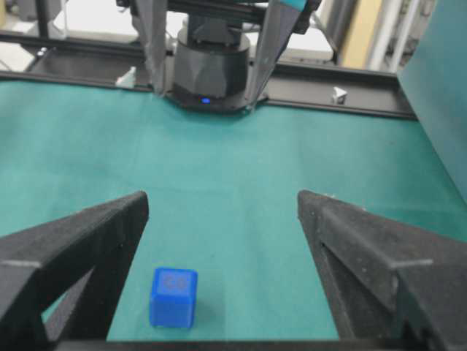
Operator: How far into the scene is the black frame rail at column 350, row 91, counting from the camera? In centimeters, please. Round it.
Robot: It's roughly 84 centimeters from the lens.
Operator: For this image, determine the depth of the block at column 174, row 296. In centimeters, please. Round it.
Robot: 40 centimeters or so.
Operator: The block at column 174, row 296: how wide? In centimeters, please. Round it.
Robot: Maybe 4 centimeters.
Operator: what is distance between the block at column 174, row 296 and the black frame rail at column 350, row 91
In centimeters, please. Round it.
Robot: About 57 centimeters.
